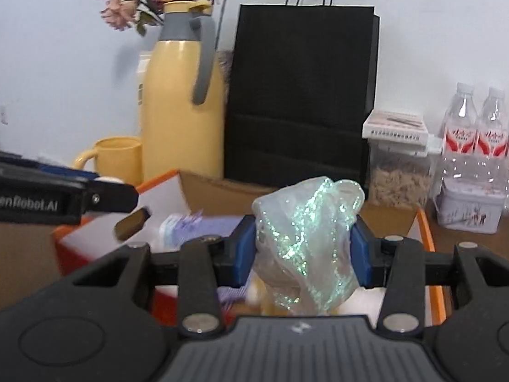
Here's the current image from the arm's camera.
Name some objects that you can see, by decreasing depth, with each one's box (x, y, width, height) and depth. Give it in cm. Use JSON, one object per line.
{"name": "black paper bag", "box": [225, 5, 154, 182], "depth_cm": 56.4}
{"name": "clear plastic water bottle", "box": [442, 83, 35, 96], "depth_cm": 54.6}
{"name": "clear plastic water bottle", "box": [474, 87, 35, 102], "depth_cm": 52.8}
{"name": "clear plastic food container", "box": [368, 139, 73, 70], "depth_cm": 51.4}
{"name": "yellow mug", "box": [73, 136, 70, 50], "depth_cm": 50.4}
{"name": "white small box", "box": [362, 110, 66, 37], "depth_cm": 48.2}
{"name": "white small box", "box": [436, 178, 69, 56], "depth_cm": 47.9}
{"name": "yellow thermos jug", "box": [140, 1, 84, 180], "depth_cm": 47.5}

